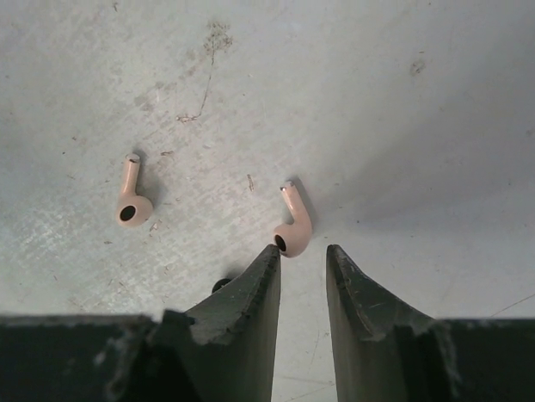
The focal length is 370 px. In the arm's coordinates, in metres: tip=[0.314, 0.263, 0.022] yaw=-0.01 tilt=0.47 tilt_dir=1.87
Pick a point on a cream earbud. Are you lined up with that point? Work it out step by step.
Cream earbud: pixel (291, 238)
Going straight down, the gripper lands at: (304, 240)
Offset right in the image ~ -0.006 m
Offset up in the image ~ 0.001 m
Image right, in the arm's axes = (cos(yaw), sin(yaw)) = (cos(-0.01), sin(-0.01)) = (1.000, -0.010)
Image up, in the arm's axes = (-sin(yaw), cos(yaw)) = (0.010, 1.000)
Move = offset right * image right + offset up * image up = -0.006 * (1.000, -0.010) + 0.001 * (0.010, 1.000) = (-0.006, 0.001) m
Target = tip + move = (0.314, 0.263) + (-0.006, 0.001) = (0.308, 0.264) m
Distance to move = sqrt((-0.006)**2 + 0.001**2) = 0.006 m
Lined up (within 0.02 m)? 0.006 < 0.02, so yes
